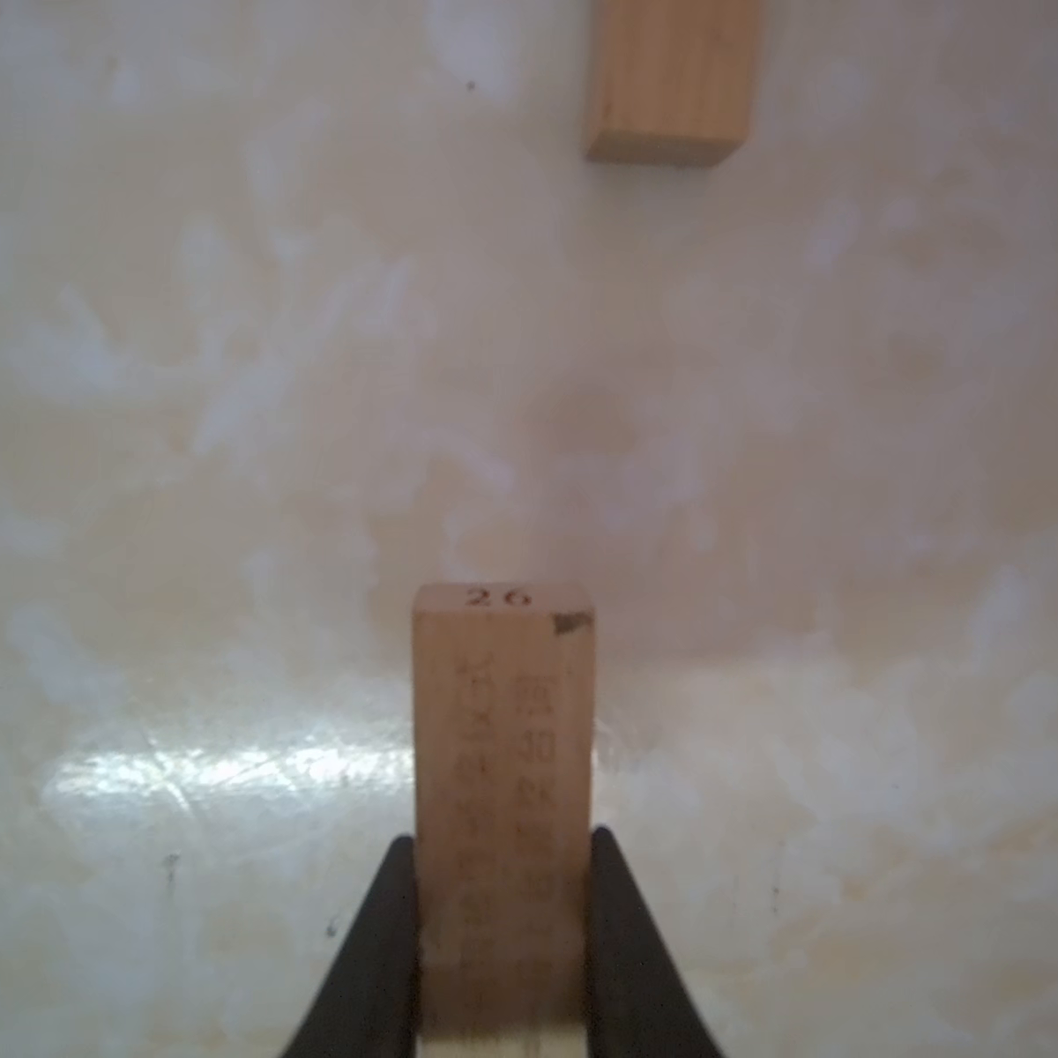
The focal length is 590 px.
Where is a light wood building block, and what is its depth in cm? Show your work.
Pixel: (672, 85)
Opposite edges: (591, 77), (755, 84)
Size in the image = √((755 - 591)² + (84 - 77)²) = 164 px
Actual size ≈ 2.6 cm
Distance = focal length × actual size / size in the image = 590 × 2.6 / 164 = 9.4 cm
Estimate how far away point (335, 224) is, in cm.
10.8
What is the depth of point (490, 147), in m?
0.107
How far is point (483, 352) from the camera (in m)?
0.114
